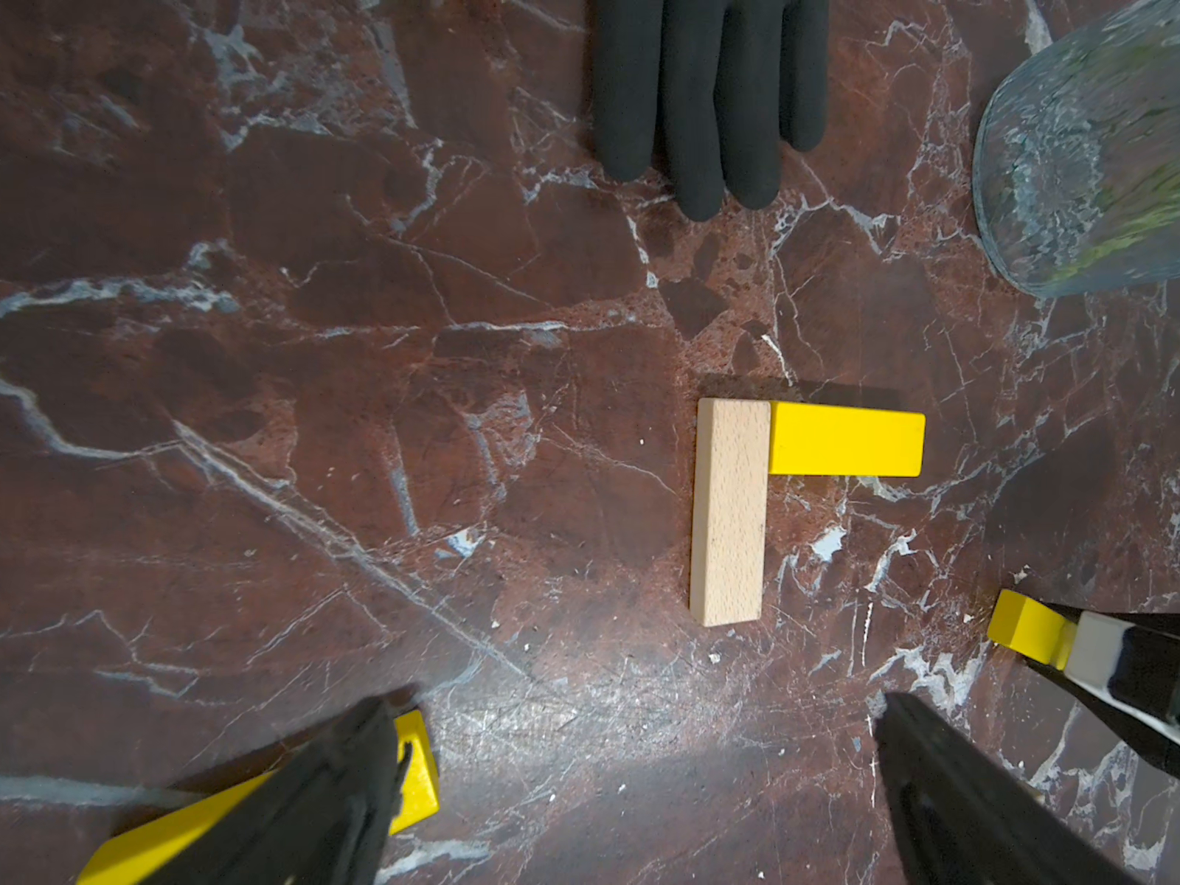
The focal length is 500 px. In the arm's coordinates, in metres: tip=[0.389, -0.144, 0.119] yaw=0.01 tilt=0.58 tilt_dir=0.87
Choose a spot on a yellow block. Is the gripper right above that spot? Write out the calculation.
Yellow block: at (827, 440)
Going straight down, the gripper lands at: (530, 568)
Offset right in the image ~ 0.130 m
Offset up in the image ~ 0.045 m
Image right, in the arm's axes = (cos(yaw), sin(yaw)) = (cos(0.01), sin(0.01)) = (1.000, 0.010)
Image up, in the arm's axes = (-sin(yaw), cos(yaw)) = (-0.010, 1.000)
Move = offset right * image right + offset up * image up = 0.130 * (1.000, 0.010) + 0.045 * (-0.010, 1.000) = (0.130, 0.046) m
Goal = tip + move = (0.389, -0.144) + (0.130, 0.046) = (0.519, -0.098) m
Length of the move = sqrt(0.130**2 + 0.046**2) = 0.138 m
Lined up (within 0.02 m)? 0.138 >= 0.02, so no
